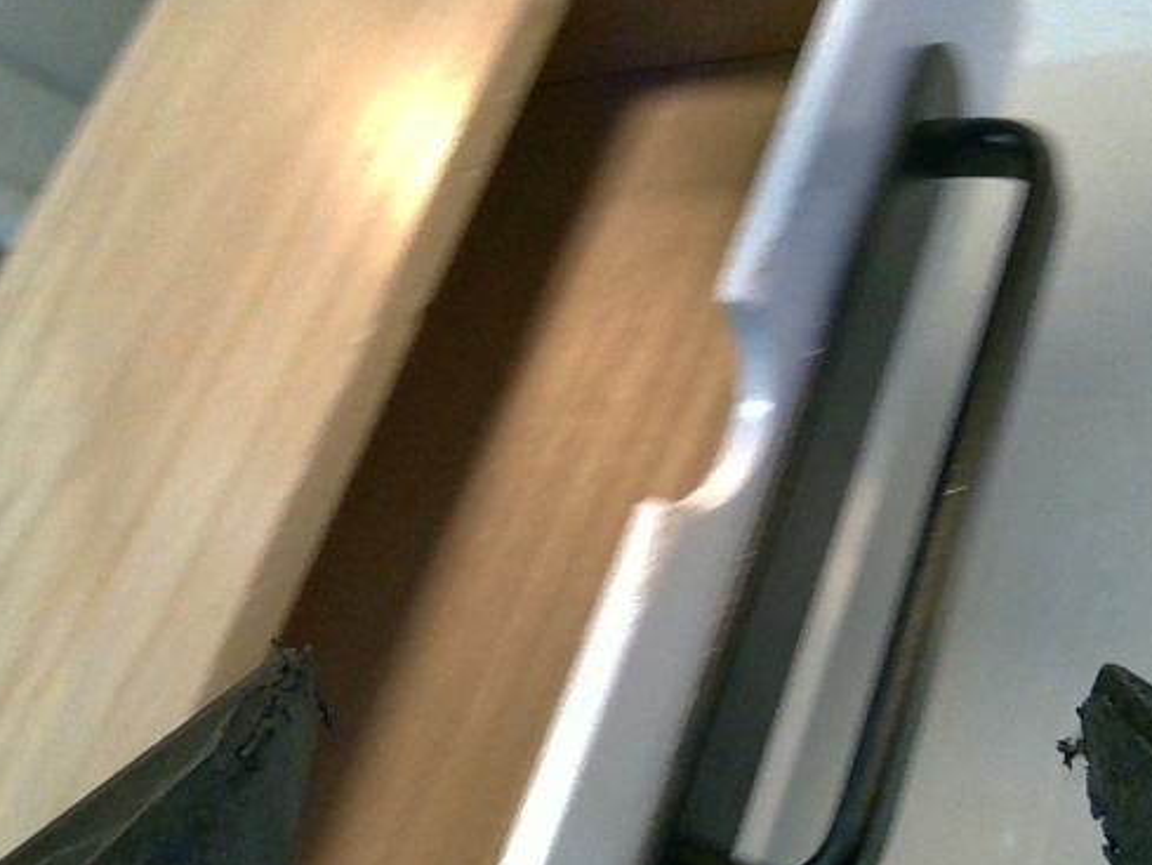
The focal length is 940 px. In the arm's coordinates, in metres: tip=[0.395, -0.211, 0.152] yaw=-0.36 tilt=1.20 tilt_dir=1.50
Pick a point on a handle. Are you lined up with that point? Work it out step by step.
Handle: at (934, 505)
Going straight down, the gripper lands at: (911, 824)
Error right in the image ≈ 0.015 m
Error up in the image ≈ 0.052 m
Image right, in the arm's axes = (cos(yaw), sin(yaw)) = (cos(-0.36), sin(-0.36)) = (0.936, -0.352)
Image up, in the arm's axes = (-sin(yaw), cos(yaw)) = (0.352, 0.936)
Move = error right × image right + error up × image up = 0.015 × (0.936, -0.352) + 0.052 × (0.352, 0.936) = (0.032, 0.043) m
Goal = tip + move = (0.395, -0.211) + (0.032, 0.043) = (0.427, -0.168) m
Distance to move = √(0.032² + 0.043²) = 0.054 m
Lined up (within 0.02 m)? 0.054 ≥ 0.02, so no
